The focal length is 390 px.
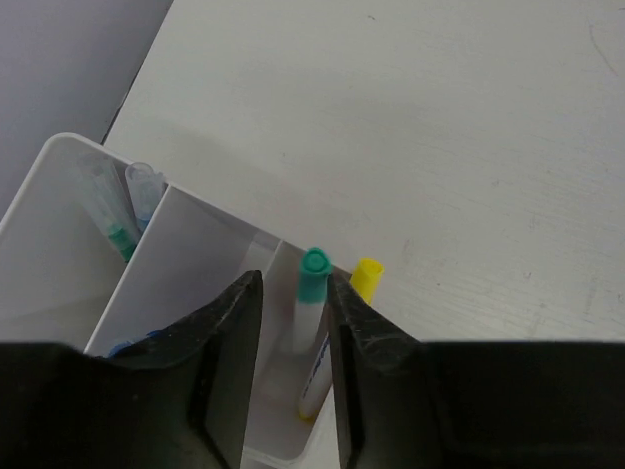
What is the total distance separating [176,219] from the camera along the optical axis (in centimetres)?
18.3

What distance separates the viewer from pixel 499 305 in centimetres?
24.0

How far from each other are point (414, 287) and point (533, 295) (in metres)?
0.070

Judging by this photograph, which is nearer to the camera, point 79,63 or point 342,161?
point 342,161

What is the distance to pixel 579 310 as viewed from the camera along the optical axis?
0.756 feet

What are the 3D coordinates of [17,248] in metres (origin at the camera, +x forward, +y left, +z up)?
(0.165, 0.127, -0.006)

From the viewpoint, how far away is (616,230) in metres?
0.234

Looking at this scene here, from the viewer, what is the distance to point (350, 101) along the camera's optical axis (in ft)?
0.932

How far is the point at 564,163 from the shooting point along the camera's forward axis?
247mm

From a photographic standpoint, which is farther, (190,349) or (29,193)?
(29,193)

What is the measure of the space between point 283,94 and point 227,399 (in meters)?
0.255

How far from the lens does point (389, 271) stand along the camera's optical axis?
0.843ft

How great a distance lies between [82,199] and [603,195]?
289 millimetres

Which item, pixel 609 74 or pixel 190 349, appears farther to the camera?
pixel 609 74

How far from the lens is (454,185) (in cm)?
25.8

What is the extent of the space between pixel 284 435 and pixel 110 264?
0.132 meters

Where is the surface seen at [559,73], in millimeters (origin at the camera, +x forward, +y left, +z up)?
(258, -162, 106)

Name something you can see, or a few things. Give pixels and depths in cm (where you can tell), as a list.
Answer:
- teal-capped pen (313, 294)
- tray (185, 264): 20.5 cm
- yellow cap (367, 277): 17.4 cm
